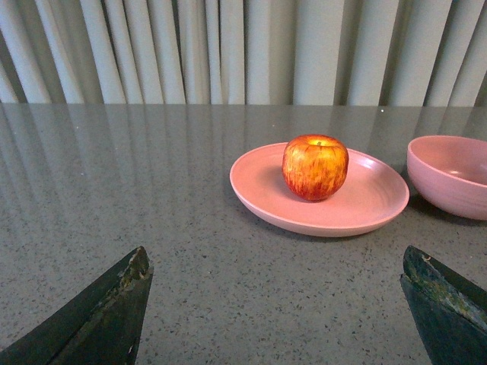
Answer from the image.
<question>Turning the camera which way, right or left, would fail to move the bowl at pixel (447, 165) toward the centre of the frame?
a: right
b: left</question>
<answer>b</answer>
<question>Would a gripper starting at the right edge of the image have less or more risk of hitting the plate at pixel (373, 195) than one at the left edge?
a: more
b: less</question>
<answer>a</answer>
